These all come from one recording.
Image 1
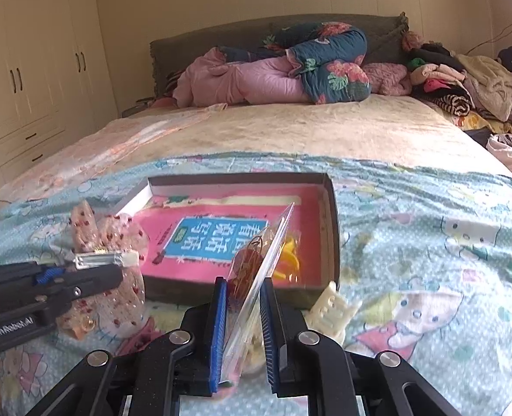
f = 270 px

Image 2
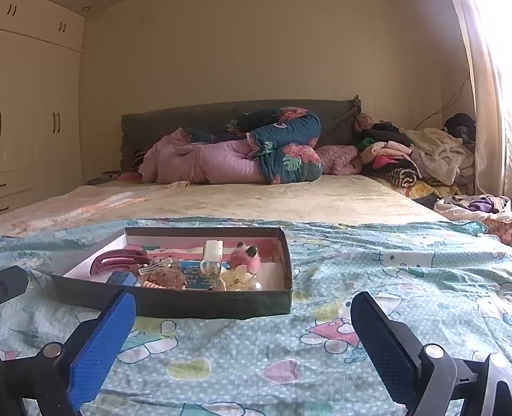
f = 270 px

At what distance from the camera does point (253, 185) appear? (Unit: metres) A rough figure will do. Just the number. 1.3
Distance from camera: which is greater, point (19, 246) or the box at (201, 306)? point (19, 246)
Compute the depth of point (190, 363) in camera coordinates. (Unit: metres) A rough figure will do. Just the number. 0.2
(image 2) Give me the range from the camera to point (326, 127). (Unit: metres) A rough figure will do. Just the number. 2.1
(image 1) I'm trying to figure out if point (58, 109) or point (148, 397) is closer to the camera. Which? point (148, 397)
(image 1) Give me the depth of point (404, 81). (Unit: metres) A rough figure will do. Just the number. 1.4
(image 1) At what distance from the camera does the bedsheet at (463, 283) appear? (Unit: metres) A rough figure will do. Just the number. 0.2
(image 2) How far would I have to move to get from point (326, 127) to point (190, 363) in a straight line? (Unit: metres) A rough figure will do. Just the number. 2.1
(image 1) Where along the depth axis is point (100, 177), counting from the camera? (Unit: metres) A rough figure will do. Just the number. 0.6
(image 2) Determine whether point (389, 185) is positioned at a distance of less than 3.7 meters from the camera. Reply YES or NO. YES.
